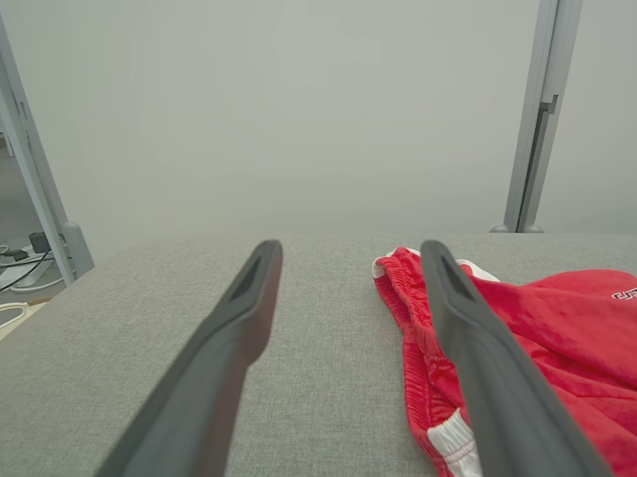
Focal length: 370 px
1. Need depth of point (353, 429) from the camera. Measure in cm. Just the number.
22.8
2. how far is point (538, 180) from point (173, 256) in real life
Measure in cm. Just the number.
67.1
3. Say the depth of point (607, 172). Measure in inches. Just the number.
25.7
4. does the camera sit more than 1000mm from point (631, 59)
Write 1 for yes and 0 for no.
0
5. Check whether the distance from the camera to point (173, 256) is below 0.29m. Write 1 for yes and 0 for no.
0
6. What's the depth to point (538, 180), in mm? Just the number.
690
